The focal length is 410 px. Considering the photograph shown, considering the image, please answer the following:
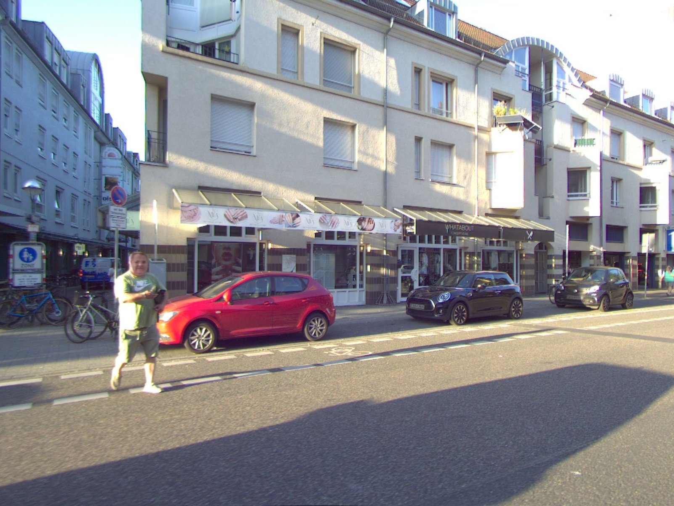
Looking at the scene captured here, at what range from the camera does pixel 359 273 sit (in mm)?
17264

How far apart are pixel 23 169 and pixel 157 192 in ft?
55.2

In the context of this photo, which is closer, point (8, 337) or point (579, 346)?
point (579, 346)

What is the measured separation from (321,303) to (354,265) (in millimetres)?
6688

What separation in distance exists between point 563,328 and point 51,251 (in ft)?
104

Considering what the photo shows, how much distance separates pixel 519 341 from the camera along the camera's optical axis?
8.20 meters

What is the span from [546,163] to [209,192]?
17.9m

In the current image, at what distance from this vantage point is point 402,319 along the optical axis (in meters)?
11.6

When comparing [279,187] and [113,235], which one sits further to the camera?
[113,235]

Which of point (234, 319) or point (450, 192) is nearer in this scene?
point (234, 319)

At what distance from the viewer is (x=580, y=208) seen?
22679 millimetres

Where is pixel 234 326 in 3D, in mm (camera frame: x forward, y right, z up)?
(7930, -1996, -1356)

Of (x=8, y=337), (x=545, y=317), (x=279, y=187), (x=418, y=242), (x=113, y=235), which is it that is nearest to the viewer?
(x=8, y=337)

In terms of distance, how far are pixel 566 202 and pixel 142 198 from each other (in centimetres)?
2109

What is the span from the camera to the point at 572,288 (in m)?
15.7

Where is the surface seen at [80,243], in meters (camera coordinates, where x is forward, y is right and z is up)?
(34.06, -21.62, 0.80)

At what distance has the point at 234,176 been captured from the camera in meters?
12.8

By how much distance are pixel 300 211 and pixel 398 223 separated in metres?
3.91

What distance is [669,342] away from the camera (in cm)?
809

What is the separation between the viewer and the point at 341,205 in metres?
15.1

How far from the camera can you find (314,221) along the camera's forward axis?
12.9 metres

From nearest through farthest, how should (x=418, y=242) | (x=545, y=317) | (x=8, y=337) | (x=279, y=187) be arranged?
(x=8, y=337) < (x=545, y=317) < (x=279, y=187) < (x=418, y=242)

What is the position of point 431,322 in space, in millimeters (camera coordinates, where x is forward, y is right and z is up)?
(11260, 2528, -1792)
